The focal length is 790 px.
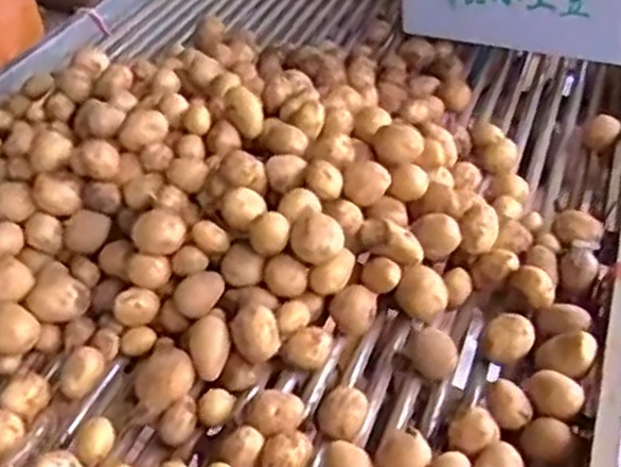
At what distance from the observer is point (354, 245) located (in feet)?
2.903

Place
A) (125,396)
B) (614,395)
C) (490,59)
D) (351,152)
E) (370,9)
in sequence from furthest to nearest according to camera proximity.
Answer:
(370,9) > (490,59) > (351,152) > (125,396) > (614,395)

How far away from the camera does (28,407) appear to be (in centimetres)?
80.1

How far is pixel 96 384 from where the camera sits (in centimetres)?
82.1

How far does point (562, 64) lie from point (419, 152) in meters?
0.393

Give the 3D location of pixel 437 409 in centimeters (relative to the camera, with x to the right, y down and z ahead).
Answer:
(12.7, 17.5, 78.7)

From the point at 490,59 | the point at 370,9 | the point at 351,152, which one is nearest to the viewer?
the point at 351,152

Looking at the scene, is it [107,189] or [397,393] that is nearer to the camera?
[397,393]

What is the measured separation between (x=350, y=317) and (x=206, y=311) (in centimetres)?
15.8

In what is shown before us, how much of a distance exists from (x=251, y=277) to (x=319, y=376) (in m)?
0.130

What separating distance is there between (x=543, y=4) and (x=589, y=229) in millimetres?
370

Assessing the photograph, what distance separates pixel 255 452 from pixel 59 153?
440 mm

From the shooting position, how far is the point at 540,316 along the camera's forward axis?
838 millimetres

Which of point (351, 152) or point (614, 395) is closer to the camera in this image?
point (614, 395)

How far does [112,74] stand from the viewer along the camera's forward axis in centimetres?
108.5

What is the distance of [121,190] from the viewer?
93.5 cm

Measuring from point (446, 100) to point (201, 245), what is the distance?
0.486 meters

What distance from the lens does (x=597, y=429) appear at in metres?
0.723

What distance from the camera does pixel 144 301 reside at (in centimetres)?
86.6

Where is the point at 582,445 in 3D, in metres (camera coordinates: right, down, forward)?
(0.260, 0.202, 0.750)

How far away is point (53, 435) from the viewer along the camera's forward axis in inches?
31.75

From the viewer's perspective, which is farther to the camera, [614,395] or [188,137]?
[188,137]

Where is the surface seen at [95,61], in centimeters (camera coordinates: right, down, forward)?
(-29.7, -23.8, 110.3)
